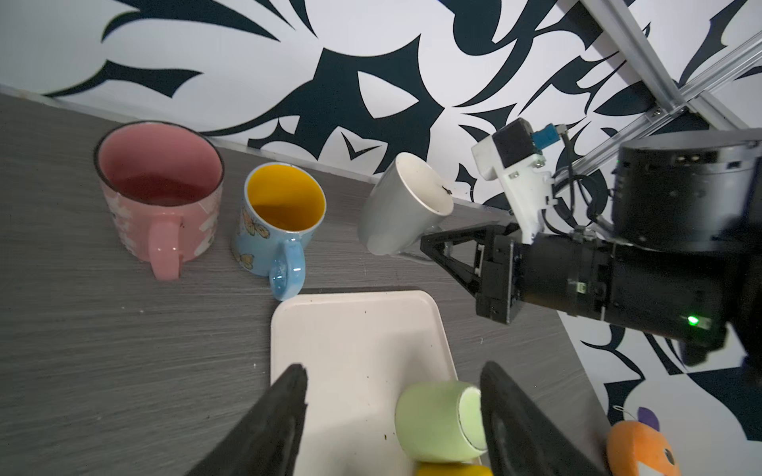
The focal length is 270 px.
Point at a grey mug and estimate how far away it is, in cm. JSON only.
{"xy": [406, 204], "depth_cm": 25.2}
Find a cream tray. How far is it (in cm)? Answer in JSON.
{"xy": [354, 329], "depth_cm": 37.2}
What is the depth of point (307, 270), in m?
0.377
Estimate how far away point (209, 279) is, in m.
0.306
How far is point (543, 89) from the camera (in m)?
0.517
